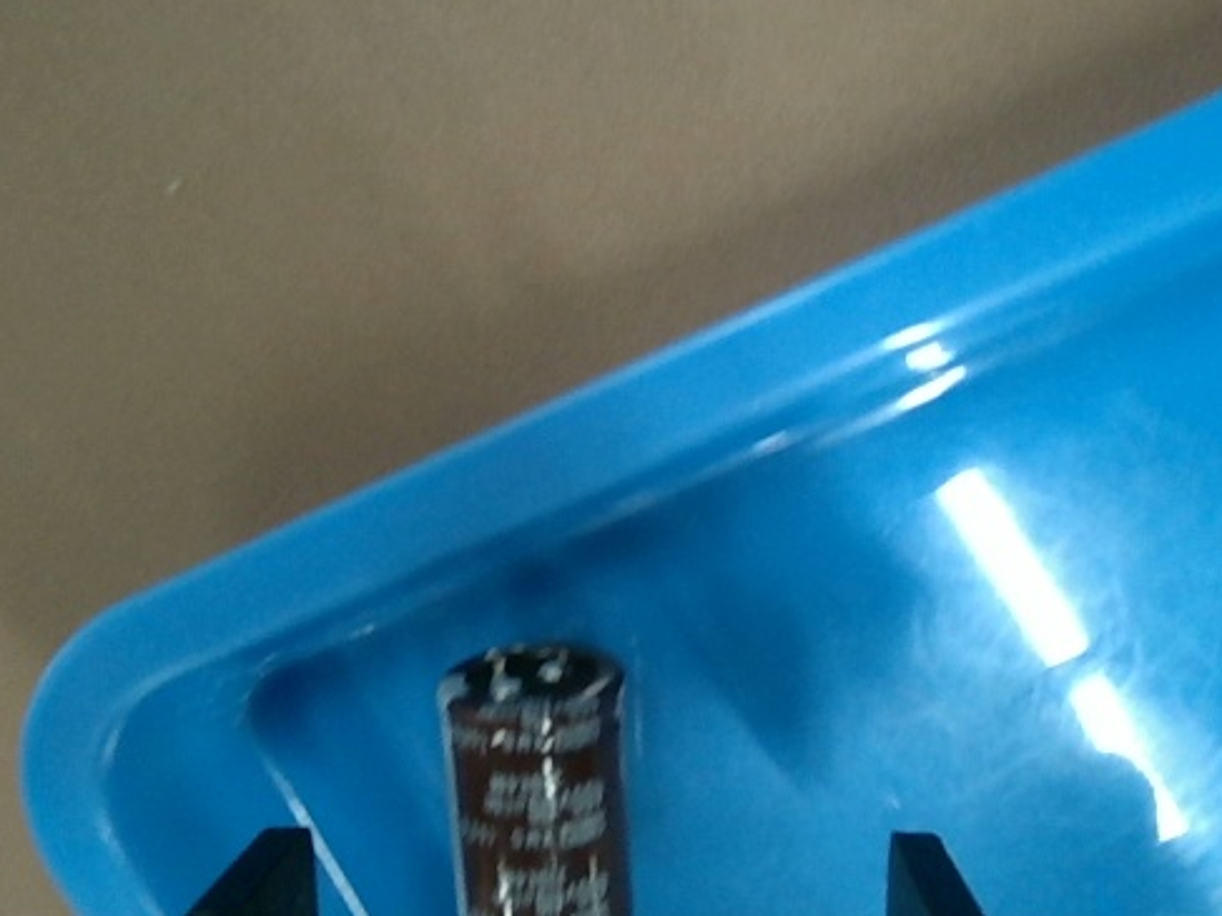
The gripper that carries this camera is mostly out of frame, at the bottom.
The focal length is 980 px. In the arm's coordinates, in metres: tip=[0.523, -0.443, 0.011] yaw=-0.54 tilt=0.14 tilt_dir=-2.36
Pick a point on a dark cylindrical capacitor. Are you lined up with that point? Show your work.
Dark cylindrical capacitor: pixel (530, 708)
Spot straight below the gripper: (601, 885)
Offset right in the image ~ -0.009 m
Offset up in the image ~ 0.038 m
Image right, in the arm's axes = (cos(yaw), sin(yaw)) = (cos(-0.54), sin(-0.54)) = (0.858, -0.514)
Image up, in the arm's axes = (-sin(yaw), cos(yaw)) = (0.514, 0.858)
Move = offset right * image right + offset up * image up = -0.009 * (0.858, -0.514) + 0.038 * (0.514, 0.858) = (0.012, 0.037) m
New position = tip + move = (0.523, -0.443) + (0.012, 0.037) = (0.535, -0.406) m
Length of the move = sqrt(0.012**2 + 0.037**2) = 0.039 m
Lined up (within 0.02 m)? 0.039 >= 0.02, so no
